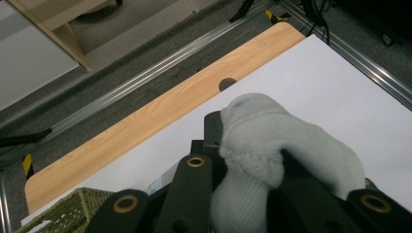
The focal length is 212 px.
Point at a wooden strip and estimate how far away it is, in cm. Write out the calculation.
Pixel: (146, 126)
Opposite edges: (26, 198), (290, 29)
Apparent span = √((290 − 26)² + (198 − 29)²) = 313 px
Actual span ≈ 78.6 cm
Depth = focal length × actual span ÷ apparent span = 212 × 78.6 ÷ 313 = 53.2 cm
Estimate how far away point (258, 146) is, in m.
0.067
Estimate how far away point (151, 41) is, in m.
1.406
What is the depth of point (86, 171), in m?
0.494
